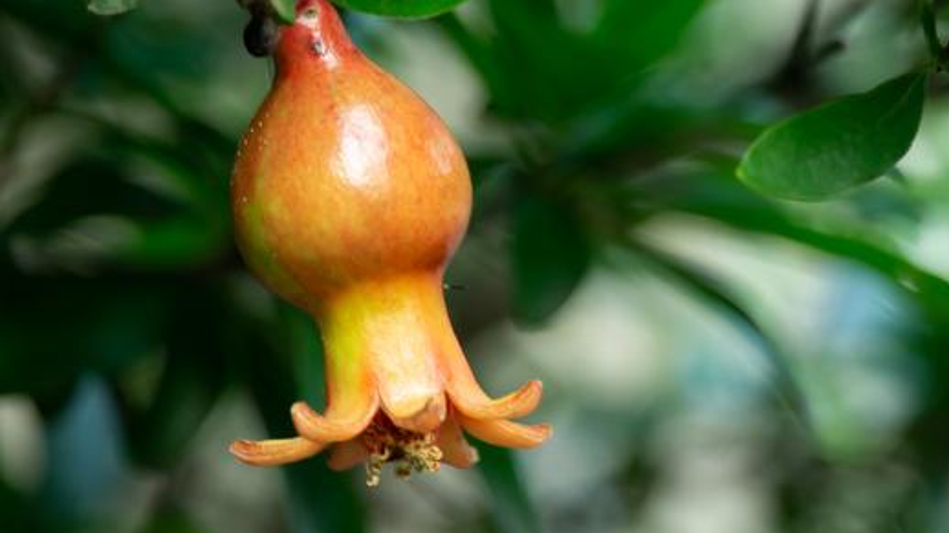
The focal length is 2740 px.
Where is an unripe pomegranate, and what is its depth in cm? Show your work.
Position in the image: (363, 257)
Edge pixels: (301, 0), (418, 469)
Apparent size = sqrt((418 - 301)^2 + (469 - 0)^2) = 483 px
Real size ≈ 6.4 cm
Distance = focal length * real size / apparent size = 2740 * 6.4 / 483 = 36.3 cm
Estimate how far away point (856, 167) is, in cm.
37.1
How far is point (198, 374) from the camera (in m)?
0.566
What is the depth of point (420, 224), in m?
0.358
